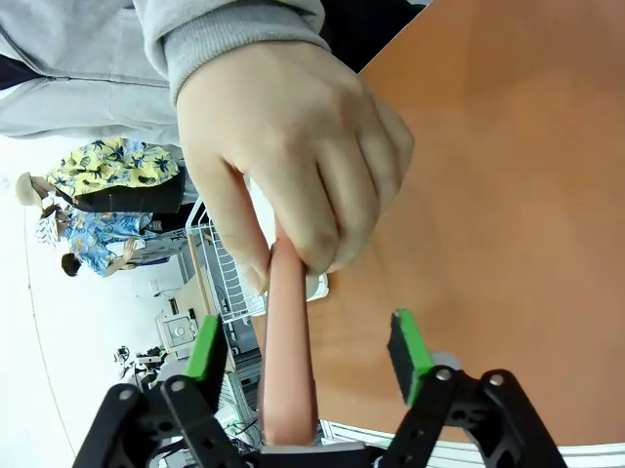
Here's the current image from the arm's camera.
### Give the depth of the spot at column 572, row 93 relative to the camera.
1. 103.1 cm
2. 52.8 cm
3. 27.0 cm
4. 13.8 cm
3

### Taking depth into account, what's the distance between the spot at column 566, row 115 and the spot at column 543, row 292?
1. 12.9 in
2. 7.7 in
2

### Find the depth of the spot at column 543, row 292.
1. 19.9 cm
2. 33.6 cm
2

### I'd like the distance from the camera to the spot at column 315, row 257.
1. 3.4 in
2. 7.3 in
2

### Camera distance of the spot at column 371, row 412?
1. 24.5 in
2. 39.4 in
1

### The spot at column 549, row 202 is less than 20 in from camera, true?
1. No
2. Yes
2

